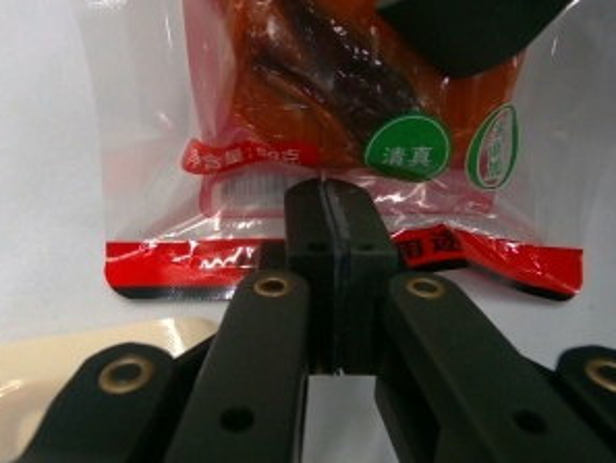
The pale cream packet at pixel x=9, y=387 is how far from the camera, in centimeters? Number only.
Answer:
8.7
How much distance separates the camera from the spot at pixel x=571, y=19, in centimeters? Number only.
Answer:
14.8
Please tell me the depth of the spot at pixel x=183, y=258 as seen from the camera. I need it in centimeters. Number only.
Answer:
9.9
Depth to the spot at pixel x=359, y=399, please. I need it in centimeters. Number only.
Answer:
10.0
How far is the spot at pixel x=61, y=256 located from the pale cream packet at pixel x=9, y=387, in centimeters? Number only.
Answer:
3.6
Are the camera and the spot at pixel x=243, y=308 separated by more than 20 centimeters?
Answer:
No.
